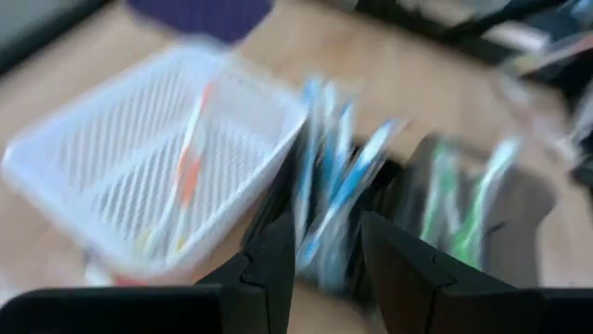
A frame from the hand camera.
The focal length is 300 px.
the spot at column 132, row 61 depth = 0.383 m.
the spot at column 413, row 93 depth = 0.455 m.
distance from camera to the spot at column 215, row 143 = 0.337 m.
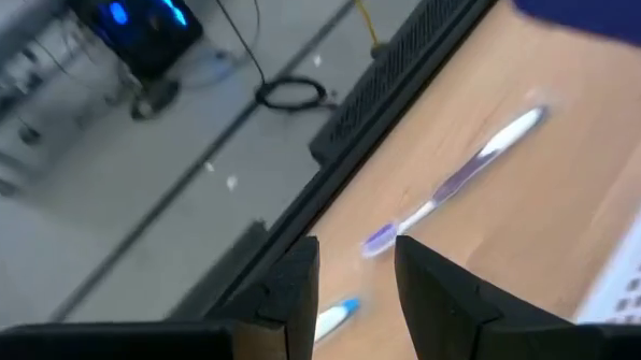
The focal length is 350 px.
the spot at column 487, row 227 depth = 0.239 m.
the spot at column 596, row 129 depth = 0.247 m.
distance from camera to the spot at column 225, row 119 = 1.721 m.
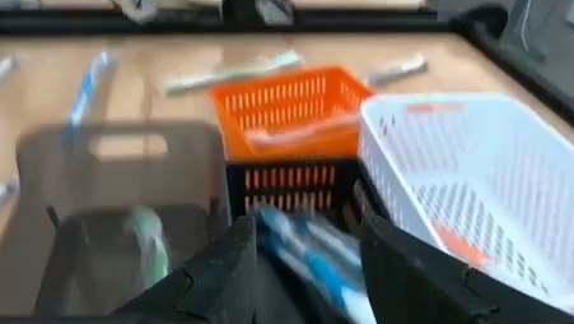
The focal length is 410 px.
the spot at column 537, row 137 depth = 0.338 m.
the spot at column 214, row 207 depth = 0.331 m.
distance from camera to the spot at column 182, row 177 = 0.328 m.
